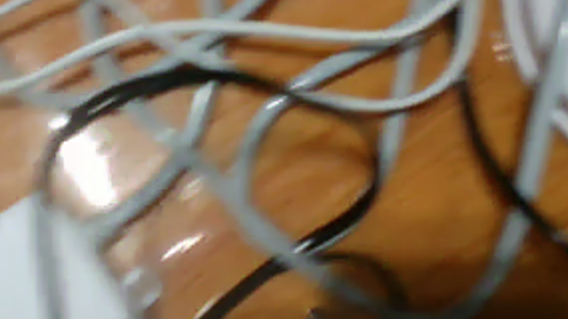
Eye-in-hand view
(1) Between the surface at (x=134, y=38) and the surface at (x=138, y=254), what's the distance? In millimetres, please. Answer in JSON.
Solution: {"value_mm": 80}
(2) So is the surface at (x=138, y=254) further from the camera than 150 millimetres, would you say? Answer in JSON.
Solution: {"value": true}
(3) Does the surface at (x=134, y=38) lie beyond 600 millimetres of the camera? Answer in JSON.
Solution: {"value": false}
(4) how far the surface at (x=415, y=46) from the surface at (x=465, y=32)
In millimetres, please. Answer in JSON.
Solution: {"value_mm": 21}
(5) distance the surface at (x=421, y=208) and the surface at (x=38, y=82)
In millimetres, please. Answer in JSON.
Solution: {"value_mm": 148}
